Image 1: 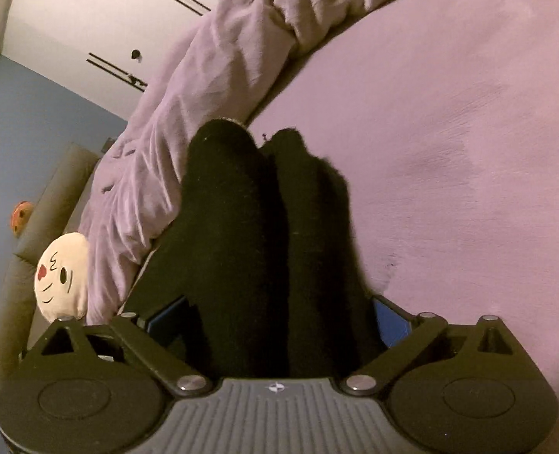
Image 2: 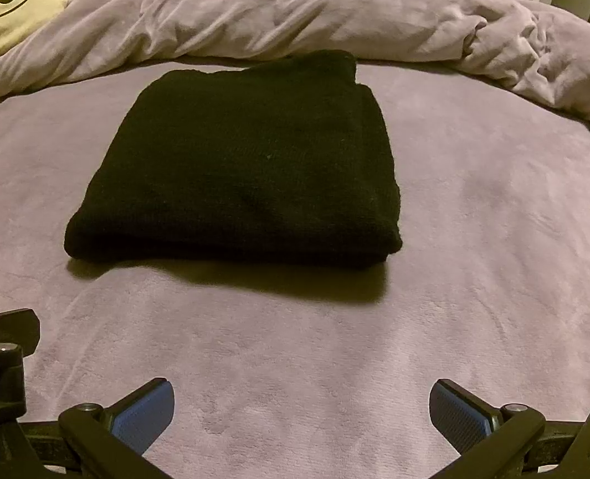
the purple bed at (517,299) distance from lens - 31.3 cm.
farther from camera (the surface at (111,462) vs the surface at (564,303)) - The surface at (564,303).
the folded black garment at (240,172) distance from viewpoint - 30.4 cm.
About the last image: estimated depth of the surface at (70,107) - 52.5 cm.
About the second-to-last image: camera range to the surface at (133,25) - 145.2 cm.
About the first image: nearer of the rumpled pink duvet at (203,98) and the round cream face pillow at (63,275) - The rumpled pink duvet.
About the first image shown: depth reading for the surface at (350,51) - 24.9 cm.
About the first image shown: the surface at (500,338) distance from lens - 6.4 cm.
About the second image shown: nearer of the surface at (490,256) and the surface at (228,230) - The surface at (228,230).
